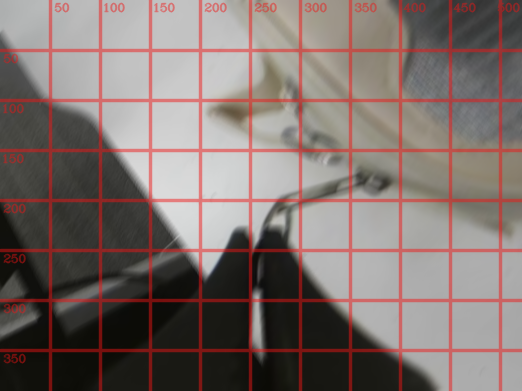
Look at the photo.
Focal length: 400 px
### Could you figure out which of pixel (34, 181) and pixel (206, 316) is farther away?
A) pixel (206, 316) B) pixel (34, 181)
B)

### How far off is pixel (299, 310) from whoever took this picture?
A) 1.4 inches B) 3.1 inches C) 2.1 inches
B)

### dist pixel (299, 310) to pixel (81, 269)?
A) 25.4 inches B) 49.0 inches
B)

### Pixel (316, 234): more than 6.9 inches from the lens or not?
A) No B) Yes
B)

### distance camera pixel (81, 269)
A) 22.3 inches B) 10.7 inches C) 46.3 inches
C)

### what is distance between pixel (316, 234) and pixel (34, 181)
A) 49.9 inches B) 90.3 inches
A)

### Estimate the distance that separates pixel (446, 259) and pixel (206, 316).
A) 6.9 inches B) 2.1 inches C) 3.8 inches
A)

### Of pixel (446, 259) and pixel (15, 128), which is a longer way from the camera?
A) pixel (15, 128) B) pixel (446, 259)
A)

